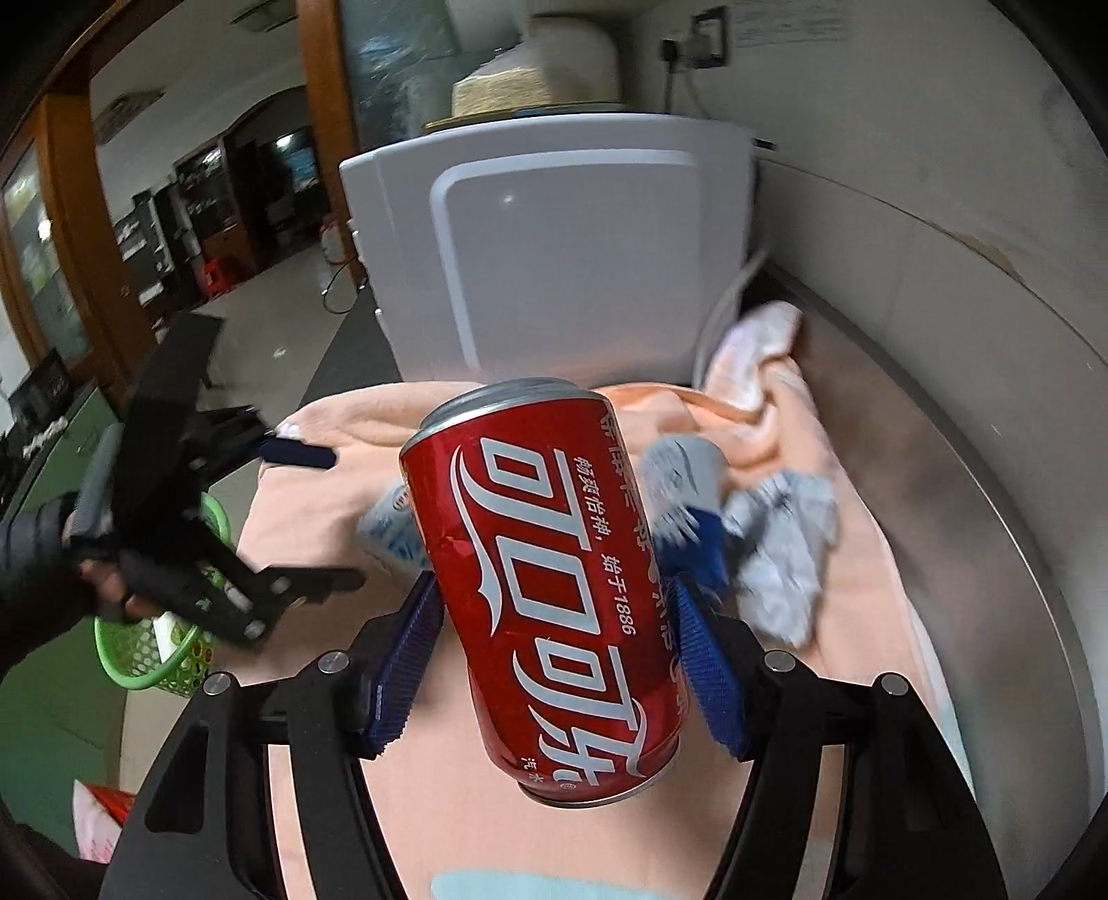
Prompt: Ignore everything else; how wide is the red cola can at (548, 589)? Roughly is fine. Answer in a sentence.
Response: For the red cola can at (548, 589), the width is 2 inches.

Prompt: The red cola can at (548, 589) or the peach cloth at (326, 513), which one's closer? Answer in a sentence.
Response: Between the peach cloth at (326, 513) and the red cola can at (548, 589), the one closer to the camera is the red cola can.

